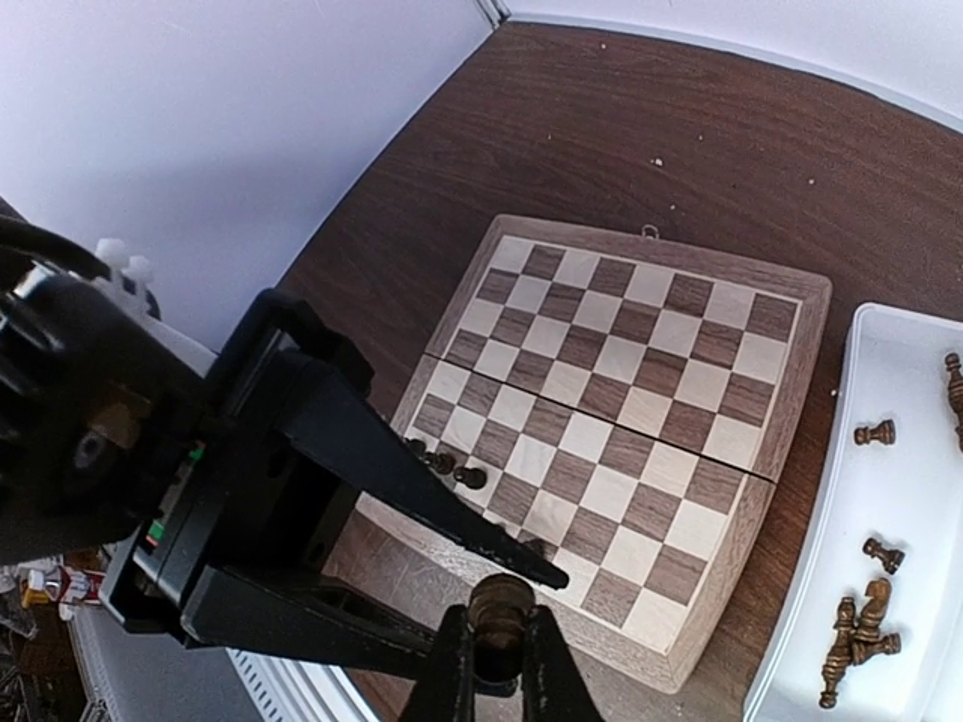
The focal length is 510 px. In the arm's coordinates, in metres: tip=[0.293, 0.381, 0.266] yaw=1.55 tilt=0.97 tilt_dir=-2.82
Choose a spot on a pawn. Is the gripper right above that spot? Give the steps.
Pawn: pixel (884, 432)
Spot straight below the gripper: (504, 628)
Gap right in the image ≈ 0.153 m
Gap up in the image ≈ 0.076 m
Image right, in the arm's axes = (cos(yaw), sin(yaw)) = (cos(1.55), sin(1.55)) = (0.021, 1.000)
Image up, in the arm's axes = (-sin(yaw), cos(yaw)) = (-1.000, 0.021)
Move = gap right × image right + gap up × image up = 0.153 × (0.021, 1.000) + 0.076 × (-1.000, 0.021) = (-0.073, 0.155) m
New position = tip + move = (0.293, 0.381) + (-0.073, 0.155) = (0.220, 0.536) m
Distance to move = √((-0.073)² + 0.155²) = 0.171 m
Lined up (within 0.02 m)? 0.171 ≥ 0.02, so no
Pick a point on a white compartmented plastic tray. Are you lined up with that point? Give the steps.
White compartmented plastic tray: pixel (897, 495)
Spot straight below the gripper: (504, 628)
Gap right in the image ≈ 0.156 m
Gap up in the image ≈ 0.036 m
Image right, in the arm's axes = (cos(yaw), sin(yaw)) = (cos(1.55), sin(1.55)) = (0.021, 1.000)
Image up, in the arm's axes = (-sin(yaw), cos(yaw)) = (-1.000, 0.021)
Move = gap right × image right + gap up × image up = 0.156 × (0.021, 1.000) + 0.036 × (-1.000, 0.021) = (-0.033, 0.157) m
New position = tip + move = (0.293, 0.381) + (-0.033, 0.157) = (0.260, 0.538) m
Distance to move = √((-0.033)² + 0.157²) = 0.160 m
Lined up (within 0.02 m)? 0.160 ≥ 0.02, so no
